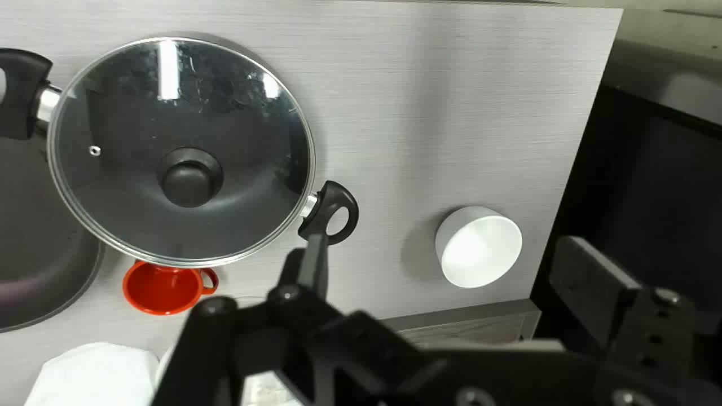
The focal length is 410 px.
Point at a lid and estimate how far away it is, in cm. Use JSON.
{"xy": [129, 112], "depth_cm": 37.3}
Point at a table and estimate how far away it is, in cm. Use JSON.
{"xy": [373, 101], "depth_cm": 54.8}
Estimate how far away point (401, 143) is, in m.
0.587
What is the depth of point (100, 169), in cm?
39.9
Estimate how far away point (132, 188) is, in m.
0.415
